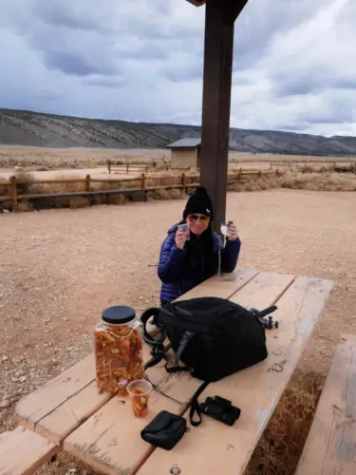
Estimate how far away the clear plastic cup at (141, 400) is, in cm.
108.9
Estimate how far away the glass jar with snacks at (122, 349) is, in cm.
117.8
